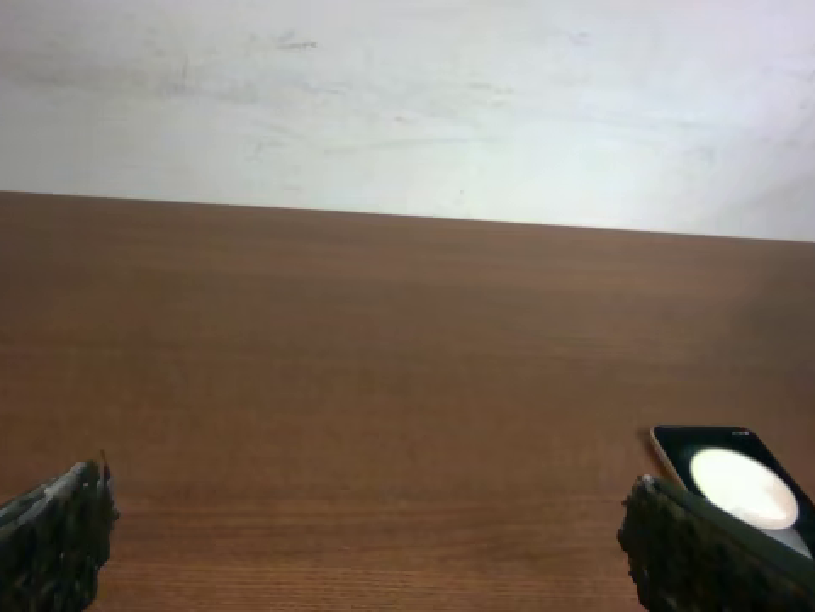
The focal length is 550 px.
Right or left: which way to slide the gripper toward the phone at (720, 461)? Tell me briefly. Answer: The phone at (720, 461) lies to the gripper's right.
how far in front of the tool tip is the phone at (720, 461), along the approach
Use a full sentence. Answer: Counting only the direction the gripper points, the phone at (720, 461) is ahead of the jaw tips by 7.4 in.
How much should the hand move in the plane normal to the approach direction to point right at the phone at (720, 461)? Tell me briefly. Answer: You'd move 8.2 in to the right and 6.3 in down.
